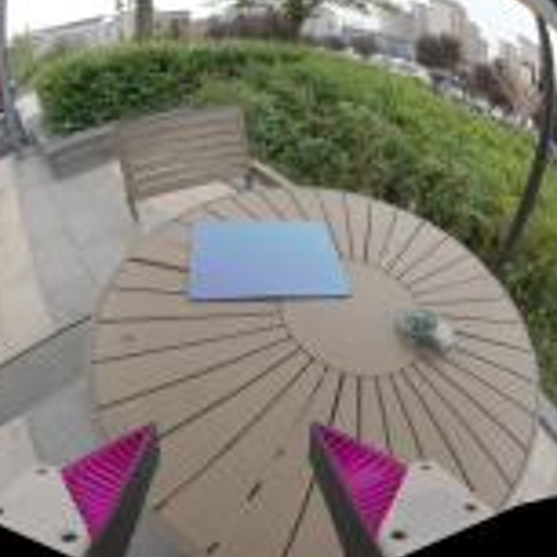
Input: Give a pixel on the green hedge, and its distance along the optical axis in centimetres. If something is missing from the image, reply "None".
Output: (376, 121), 191.9 cm
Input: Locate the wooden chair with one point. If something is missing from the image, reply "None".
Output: (183, 158)
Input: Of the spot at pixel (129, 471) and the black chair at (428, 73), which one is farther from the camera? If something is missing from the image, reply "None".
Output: None
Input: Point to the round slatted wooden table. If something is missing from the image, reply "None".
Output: (231, 394)
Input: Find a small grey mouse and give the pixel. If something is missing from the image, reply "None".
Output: (427, 333)
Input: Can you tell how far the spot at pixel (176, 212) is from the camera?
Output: 203.4 cm
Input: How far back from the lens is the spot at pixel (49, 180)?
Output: 242.8 cm
